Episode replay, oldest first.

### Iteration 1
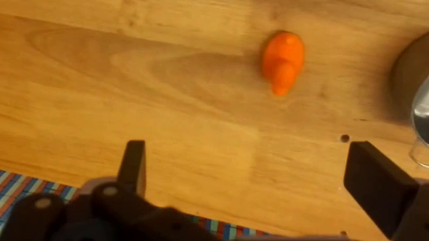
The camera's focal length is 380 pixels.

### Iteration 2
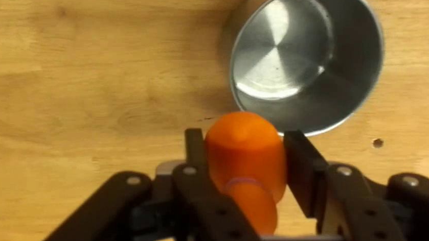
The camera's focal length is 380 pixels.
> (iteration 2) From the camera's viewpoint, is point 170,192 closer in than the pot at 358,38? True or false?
true
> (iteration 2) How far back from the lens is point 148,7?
The depth is 27.0 cm.
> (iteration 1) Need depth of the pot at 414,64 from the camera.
I'd estimate 33.3 cm.
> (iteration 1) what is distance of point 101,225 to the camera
Looks like 10.9 cm.
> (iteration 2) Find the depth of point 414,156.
About 34.8 cm from the camera.
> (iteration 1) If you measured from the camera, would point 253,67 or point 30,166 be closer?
Point 253,67.
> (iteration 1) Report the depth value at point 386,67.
Looks like 36.9 cm.
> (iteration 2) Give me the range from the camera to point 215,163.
It's about 15.1 cm away.
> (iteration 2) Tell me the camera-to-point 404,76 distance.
Point 404,76 sits about 31.7 cm away.
